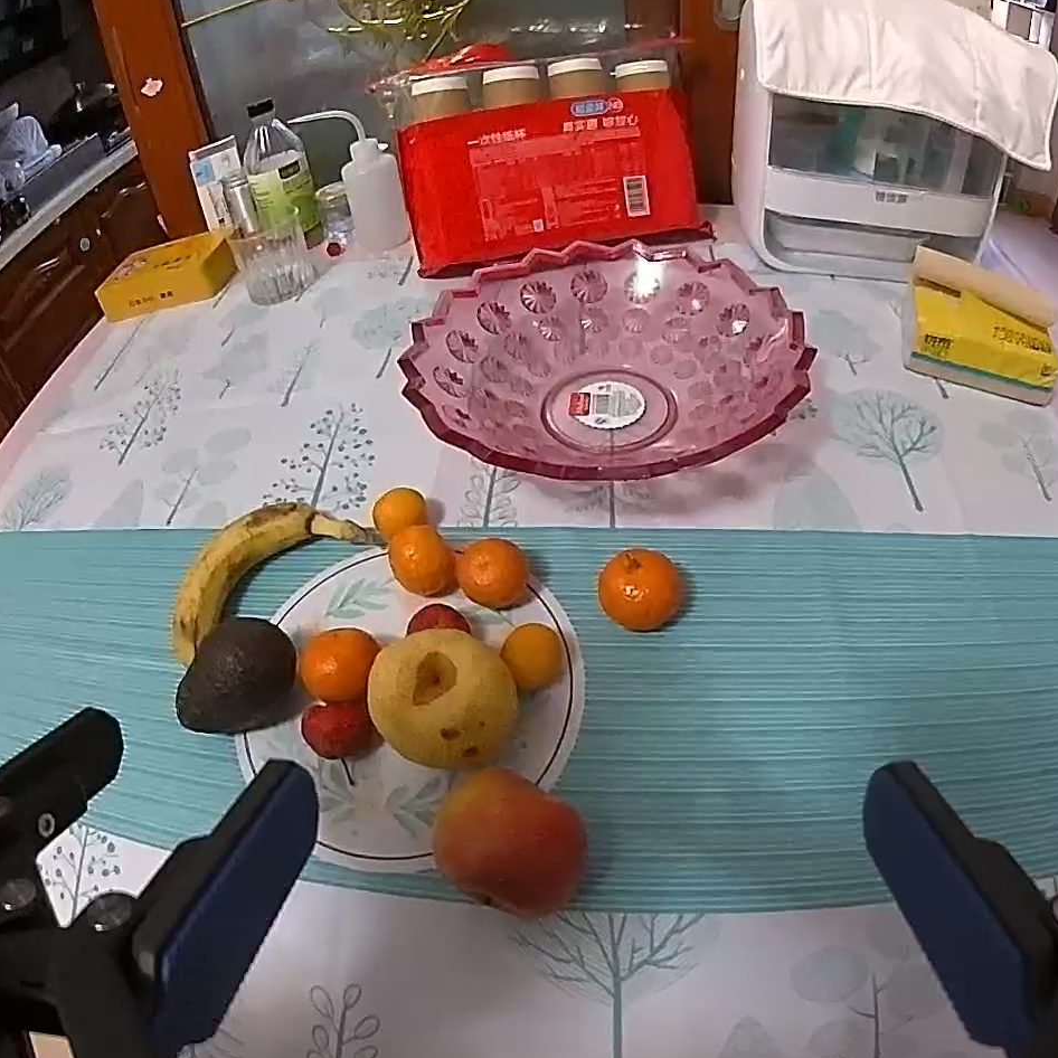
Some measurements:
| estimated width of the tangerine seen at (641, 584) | 5 cm |
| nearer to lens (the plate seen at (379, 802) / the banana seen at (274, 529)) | The plate |
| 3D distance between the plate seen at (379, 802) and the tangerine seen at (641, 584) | 18 cm |
